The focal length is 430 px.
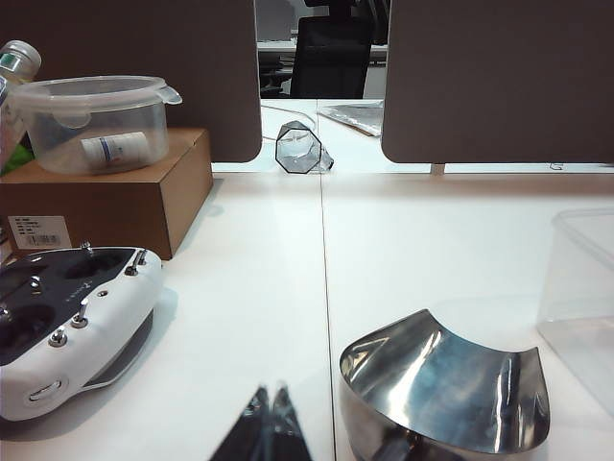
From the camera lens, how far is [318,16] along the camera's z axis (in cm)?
226.2

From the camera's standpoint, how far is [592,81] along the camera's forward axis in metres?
0.664

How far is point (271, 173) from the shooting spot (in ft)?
2.477

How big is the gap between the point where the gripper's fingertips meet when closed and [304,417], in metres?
0.225

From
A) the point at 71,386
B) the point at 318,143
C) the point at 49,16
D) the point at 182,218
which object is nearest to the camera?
the point at 71,386

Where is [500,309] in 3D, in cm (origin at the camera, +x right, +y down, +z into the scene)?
(17.4, 7.3, 41.1)

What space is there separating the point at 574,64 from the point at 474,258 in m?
0.382

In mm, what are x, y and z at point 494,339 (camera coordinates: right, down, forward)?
(153, 92, 374)

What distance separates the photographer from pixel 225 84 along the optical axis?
0.657m

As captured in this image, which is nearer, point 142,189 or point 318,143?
point 142,189

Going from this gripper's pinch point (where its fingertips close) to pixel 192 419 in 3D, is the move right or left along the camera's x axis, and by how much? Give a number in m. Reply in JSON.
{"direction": "left", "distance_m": 0.075}

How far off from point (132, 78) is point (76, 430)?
0.417m

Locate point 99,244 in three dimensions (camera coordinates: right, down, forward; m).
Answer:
(-0.238, 0.014, 0.482)

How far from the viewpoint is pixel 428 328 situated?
0.356m

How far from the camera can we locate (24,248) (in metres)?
0.484

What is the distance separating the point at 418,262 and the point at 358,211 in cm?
14.8

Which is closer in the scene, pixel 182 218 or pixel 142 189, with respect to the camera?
pixel 142 189

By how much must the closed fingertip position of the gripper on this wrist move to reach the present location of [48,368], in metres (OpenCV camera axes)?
(-0.154, 0.046, 0.173)

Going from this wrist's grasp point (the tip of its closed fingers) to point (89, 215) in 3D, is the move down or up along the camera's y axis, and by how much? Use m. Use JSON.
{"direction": "up", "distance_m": 0.055}

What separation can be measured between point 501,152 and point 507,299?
14.62 inches

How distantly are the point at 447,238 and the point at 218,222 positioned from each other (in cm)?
29.6

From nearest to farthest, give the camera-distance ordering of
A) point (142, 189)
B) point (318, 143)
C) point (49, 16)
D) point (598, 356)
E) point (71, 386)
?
point (71, 386) → point (598, 356) → point (142, 189) → point (49, 16) → point (318, 143)

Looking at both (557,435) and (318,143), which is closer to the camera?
(557,435)

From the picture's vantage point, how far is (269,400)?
1.028 ft

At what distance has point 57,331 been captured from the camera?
0.286 m

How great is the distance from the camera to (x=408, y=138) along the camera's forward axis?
2.332ft

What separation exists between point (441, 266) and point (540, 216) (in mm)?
213
